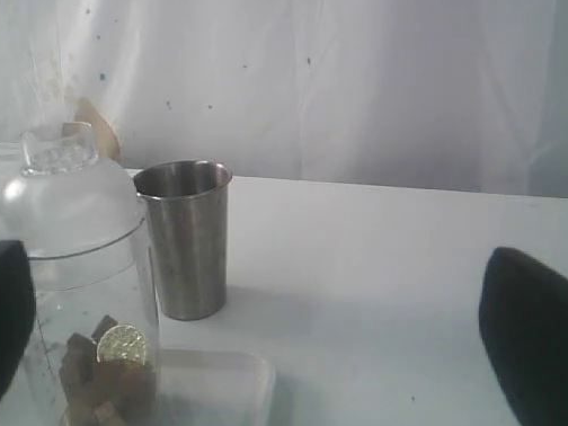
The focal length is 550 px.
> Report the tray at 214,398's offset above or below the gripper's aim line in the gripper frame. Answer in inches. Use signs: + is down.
9.4
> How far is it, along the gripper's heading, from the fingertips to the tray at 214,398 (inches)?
8.7
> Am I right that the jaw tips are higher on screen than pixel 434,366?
yes
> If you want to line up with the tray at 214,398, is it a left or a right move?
left
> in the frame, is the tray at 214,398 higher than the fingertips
no
